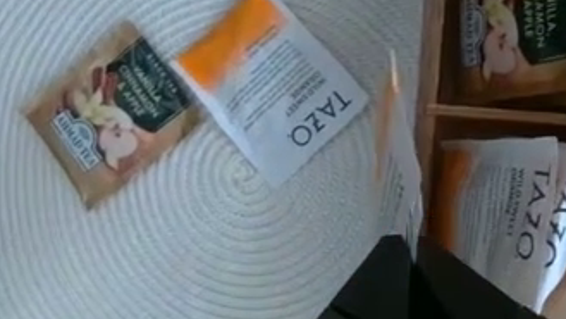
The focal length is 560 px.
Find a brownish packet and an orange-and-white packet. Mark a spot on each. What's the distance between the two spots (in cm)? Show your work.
Brownish packet: at (112, 116), depth ≈ 28.3 cm
Orange-and-white packet: at (279, 93), depth ≈ 27.6 cm
Difference in the image plane ≈ 8.7 cm
Depth difference = 28.3 - 27.6 = 0.7 cm
Straight-line distance = sqrt(difference in the image plane^2 + depth difference^2) = sqrt(8.7^2 + 0.7^2) = 8.7 cm
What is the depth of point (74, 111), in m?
0.285
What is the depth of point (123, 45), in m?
0.283
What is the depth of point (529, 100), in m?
0.220
